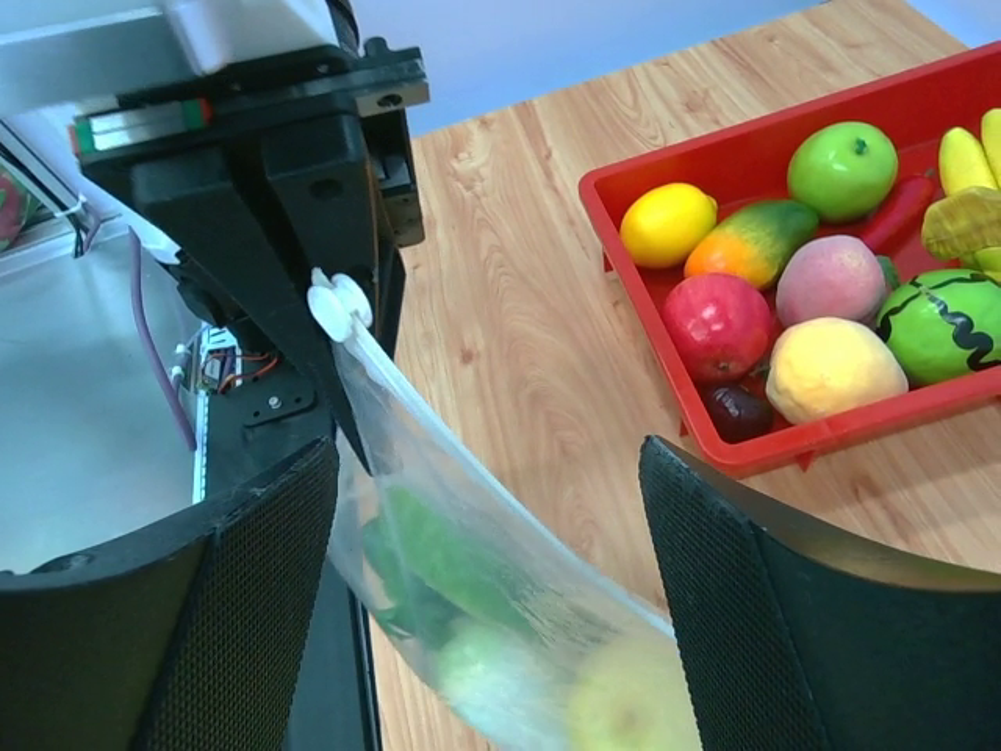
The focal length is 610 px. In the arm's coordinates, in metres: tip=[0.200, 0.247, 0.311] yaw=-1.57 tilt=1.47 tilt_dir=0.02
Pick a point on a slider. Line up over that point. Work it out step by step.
Slider: at (337, 305)
Spot straight below the gripper: (577, 663)
Gap right in the image ≈ -0.038 m
Gap up in the image ≈ 0.038 m
Image right, in the arm's axes = (cos(yaw), sin(yaw)) = (cos(-1.57), sin(-1.57)) = (0.001, -1.000)
Image up, in the arm's axes = (-sin(yaw), cos(yaw)) = (1.000, 0.001)
Move = gap right × image right + gap up × image up = -0.038 × (0.001, -1.000) + 0.038 × (1.000, 0.001) = (0.038, 0.038) m
Goal = tip + move = (0.200, 0.247) + (0.038, 0.038) = (0.238, 0.285) m
Distance to move = √(0.038² + 0.038²) = 0.054 m
Lined up to begin with (within 0.02 m)? 0.054 ≥ 0.02, so no
